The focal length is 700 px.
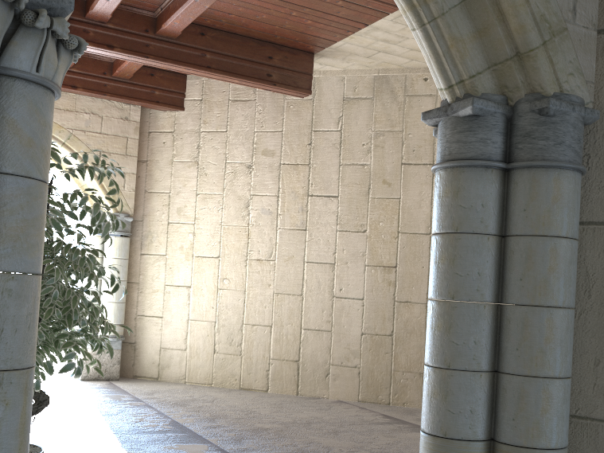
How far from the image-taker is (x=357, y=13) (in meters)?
5.84

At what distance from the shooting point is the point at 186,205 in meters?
7.62

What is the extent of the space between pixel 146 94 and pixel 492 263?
585 centimetres

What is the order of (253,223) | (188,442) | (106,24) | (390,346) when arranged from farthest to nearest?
1. (253,223)
2. (390,346)
3. (106,24)
4. (188,442)

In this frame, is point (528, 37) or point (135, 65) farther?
point (135, 65)

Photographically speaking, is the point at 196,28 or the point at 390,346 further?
the point at 390,346

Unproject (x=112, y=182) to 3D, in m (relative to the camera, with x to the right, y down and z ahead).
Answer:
(-0.85, -0.20, 3.19)

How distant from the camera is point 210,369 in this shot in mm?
7354

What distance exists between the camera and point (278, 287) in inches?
285

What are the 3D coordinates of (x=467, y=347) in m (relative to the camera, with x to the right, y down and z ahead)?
(0.56, 0.41, 2.36)

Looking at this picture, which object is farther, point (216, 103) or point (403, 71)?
point (216, 103)

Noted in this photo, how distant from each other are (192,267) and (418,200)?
2486mm

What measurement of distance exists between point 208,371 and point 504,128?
217 inches

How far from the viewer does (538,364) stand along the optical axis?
2290mm

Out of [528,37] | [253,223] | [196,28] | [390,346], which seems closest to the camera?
[528,37]

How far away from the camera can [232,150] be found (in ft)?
24.7

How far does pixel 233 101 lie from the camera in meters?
7.60

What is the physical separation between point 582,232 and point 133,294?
5.95 meters

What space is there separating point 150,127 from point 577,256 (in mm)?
6160

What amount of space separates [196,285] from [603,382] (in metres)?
5.54

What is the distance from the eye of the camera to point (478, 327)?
2.36 metres

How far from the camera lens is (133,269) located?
772 cm

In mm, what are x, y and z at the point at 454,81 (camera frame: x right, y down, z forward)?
(521, -493, 2446)
